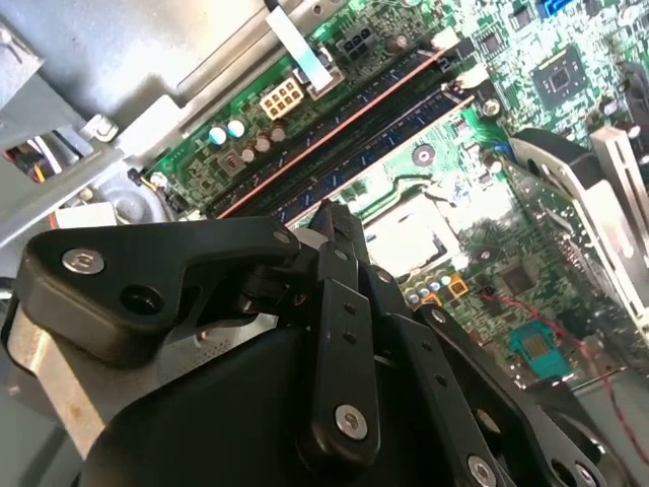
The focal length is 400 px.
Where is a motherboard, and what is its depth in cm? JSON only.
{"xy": [402, 141], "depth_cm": 17.0}
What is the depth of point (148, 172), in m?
0.209
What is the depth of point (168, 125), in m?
0.203
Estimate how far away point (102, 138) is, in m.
0.193
